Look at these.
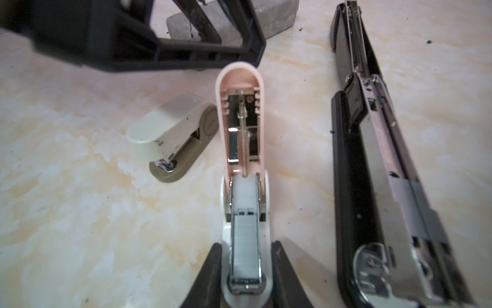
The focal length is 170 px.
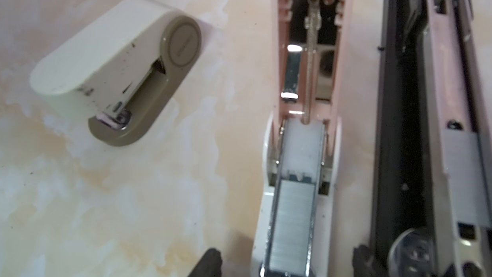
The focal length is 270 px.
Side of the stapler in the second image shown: left.
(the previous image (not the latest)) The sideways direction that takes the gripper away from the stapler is right.
